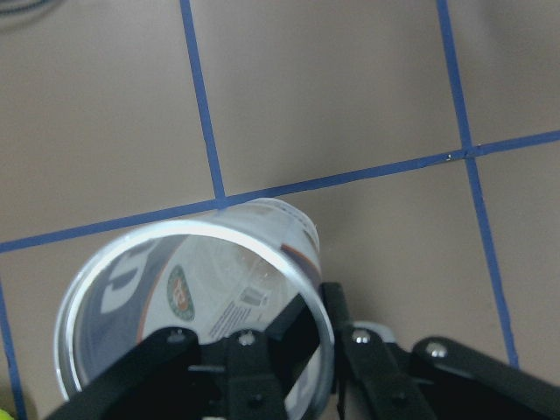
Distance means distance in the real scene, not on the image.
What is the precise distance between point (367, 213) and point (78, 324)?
28.6cm

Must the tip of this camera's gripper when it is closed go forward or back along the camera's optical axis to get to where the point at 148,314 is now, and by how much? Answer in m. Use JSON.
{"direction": "forward", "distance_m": 0.032}

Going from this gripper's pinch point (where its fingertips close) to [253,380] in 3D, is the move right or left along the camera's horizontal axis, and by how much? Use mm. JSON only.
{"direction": "left", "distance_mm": 19}

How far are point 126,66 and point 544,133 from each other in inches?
16.19

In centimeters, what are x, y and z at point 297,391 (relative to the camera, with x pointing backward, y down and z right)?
(-14.1, 6.3, 0.3)

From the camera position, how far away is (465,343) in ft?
1.28

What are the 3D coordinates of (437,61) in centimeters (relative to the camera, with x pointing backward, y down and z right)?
(-39.6, -14.2, 14.5)

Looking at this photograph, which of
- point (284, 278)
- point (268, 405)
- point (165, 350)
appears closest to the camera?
point (268, 405)

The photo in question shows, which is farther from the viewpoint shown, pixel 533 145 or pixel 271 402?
pixel 533 145

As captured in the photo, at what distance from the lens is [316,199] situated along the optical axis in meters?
0.40

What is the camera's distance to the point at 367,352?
111 mm

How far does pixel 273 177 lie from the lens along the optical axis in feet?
1.30

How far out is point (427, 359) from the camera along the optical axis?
0.10 m

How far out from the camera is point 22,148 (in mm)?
400

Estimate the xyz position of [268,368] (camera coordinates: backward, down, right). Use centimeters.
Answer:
(-9.8, 3.8, -0.5)

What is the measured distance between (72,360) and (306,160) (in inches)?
10.95

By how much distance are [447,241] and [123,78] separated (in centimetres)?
35.2

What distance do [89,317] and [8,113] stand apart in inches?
13.20

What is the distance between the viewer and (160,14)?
1.312 ft

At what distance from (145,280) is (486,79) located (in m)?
0.37

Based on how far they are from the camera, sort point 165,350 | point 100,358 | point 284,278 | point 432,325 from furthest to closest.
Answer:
point 432,325
point 284,278
point 100,358
point 165,350

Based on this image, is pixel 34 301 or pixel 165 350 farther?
pixel 34 301

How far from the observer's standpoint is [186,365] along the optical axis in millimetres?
106

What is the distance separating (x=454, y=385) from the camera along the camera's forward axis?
8.4 cm

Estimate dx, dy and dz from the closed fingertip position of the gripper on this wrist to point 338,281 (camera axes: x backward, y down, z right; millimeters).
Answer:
(-234, 31, 37)

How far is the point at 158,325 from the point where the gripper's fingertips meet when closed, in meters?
0.08

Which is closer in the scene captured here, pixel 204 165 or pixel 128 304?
pixel 128 304
